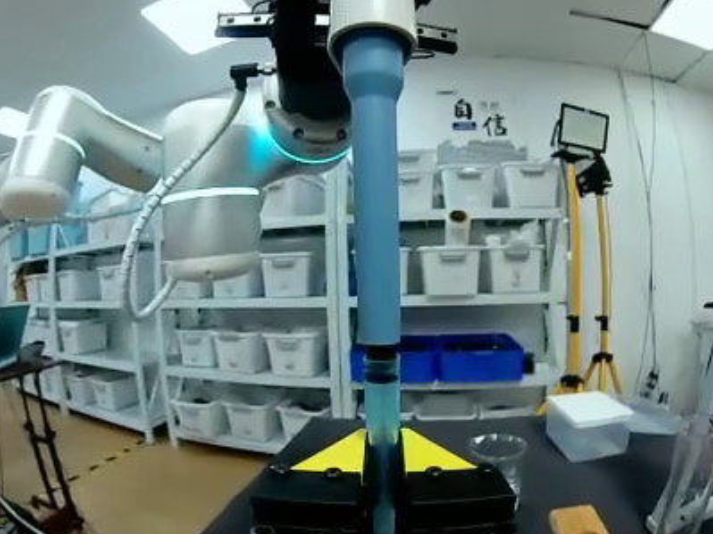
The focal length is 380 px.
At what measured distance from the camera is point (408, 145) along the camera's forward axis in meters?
2.391

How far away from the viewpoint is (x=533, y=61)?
2.240 m

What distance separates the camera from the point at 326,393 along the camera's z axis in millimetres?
2132

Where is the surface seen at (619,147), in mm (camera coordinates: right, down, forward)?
(1797, -882, 2069)

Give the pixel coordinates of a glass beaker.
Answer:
(495, 461)

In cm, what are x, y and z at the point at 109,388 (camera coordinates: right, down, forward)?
(-187.9, 85.9, 228.9)

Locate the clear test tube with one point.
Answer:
[679,531]

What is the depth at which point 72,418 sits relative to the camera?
2.308 m

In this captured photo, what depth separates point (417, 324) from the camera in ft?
7.630

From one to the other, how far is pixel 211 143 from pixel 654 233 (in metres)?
2.734

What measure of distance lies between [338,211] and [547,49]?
74.83 inches

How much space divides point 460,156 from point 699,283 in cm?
199.3

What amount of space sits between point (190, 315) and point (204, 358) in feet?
1.875

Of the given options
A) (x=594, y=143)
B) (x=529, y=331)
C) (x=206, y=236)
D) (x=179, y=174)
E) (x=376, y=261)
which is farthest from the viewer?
(x=529, y=331)

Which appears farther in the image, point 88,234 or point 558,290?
point 88,234

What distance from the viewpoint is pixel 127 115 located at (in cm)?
290.8

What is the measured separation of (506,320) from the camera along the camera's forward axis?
220.1cm

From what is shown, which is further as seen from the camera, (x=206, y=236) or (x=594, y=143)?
(x=594, y=143)

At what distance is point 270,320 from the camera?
7.919ft
